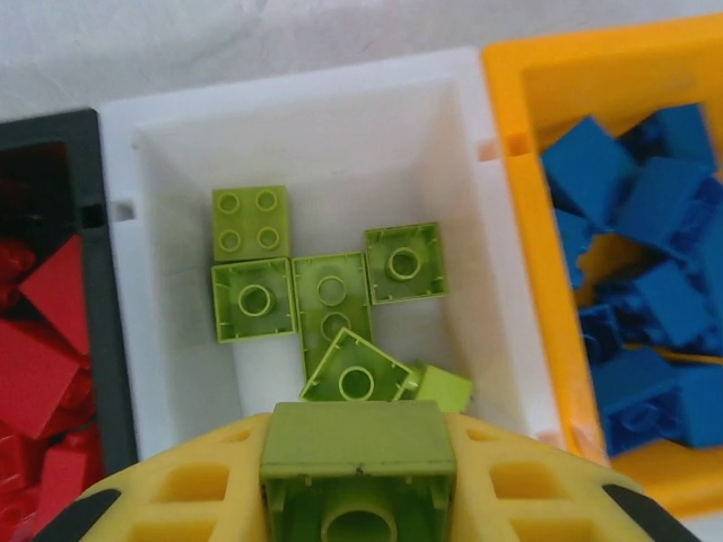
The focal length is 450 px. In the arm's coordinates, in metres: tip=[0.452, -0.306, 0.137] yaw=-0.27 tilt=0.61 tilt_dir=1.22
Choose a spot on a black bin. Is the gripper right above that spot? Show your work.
Black bin: pixel (45, 127)
Going straight down, the gripper lands at: (358, 440)
Offset right in the picture ≈ -0.093 m
Offset up in the picture ≈ 0.085 m
Picture right, in the arm's axes = (cos(yaw), sin(yaw)) = (cos(-0.27), sin(-0.27)) = (0.964, -0.267)
Picture up, in the arm's axes = (-sin(yaw), cos(yaw)) = (0.267, 0.964)
Move = offset right × picture right + offset up × picture up = -0.093 × (0.964, -0.267) + 0.085 × (0.267, 0.964) = (-0.067, 0.107) m
Goal = tip + move = (0.452, -0.306) + (-0.067, 0.107) = (0.385, -0.199) m
Length of the move = √((-0.067)² + 0.107²) = 0.126 m
Lined up (within 0.02 m)? 0.126 ≥ 0.02, so no
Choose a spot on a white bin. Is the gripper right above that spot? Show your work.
White bin: pixel (316, 124)
Going straight down, the gripper lands at: (358, 440)
Offset right in the picture ≈ -0.010 m
Offset up in the picture ≈ 0.094 m
Picture right, in the arm's axes = (cos(yaw), sin(yaw)) = (cos(-0.27), sin(-0.27)) = (0.964, -0.267)
Picture up, in the arm's axes = (-sin(yaw), cos(yaw)) = (0.267, 0.964)
Move = offset right × picture right + offset up × picture up = -0.010 × (0.964, -0.267) + 0.094 × (0.267, 0.964) = (0.015, 0.093) m
Goal = tip + move = (0.452, -0.306) + (0.015, 0.093) = (0.467, -0.213) m
Length of the move = √(0.015² + 0.093²) = 0.094 m
Lined up (within 0.02 m)? 0.094 ≥ 0.02, so no
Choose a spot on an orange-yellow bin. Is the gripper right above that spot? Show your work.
Orange-yellow bin: pixel (588, 79)
Going straight down, the gripper lands at: (358, 440)
Offset right in the picture ≈ 0.084 m
Offset up in the picture ≈ 0.109 m
Picture right, in the arm's axes = (cos(yaw), sin(yaw)) = (cos(-0.27), sin(-0.27)) = (0.964, -0.267)
Picture up, in the arm's axes = (-sin(yaw), cos(yaw)) = (0.267, 0.964)
Move = offset right × picture right + offset up × picture up = 0.084 × (0.964, -0.267) + 0.109 × (0.267, 0.964) = (0.110, 0.083) m
Goal = tip + move = (0.452, -0.306) + (0.110, 0.083) = (0.562, -0.223) m
Length of the move = √(0.110² + 0.083²) = 0.138 m
Lined up (within 0.02 m)? 0.138 ≥ 0.02, so no
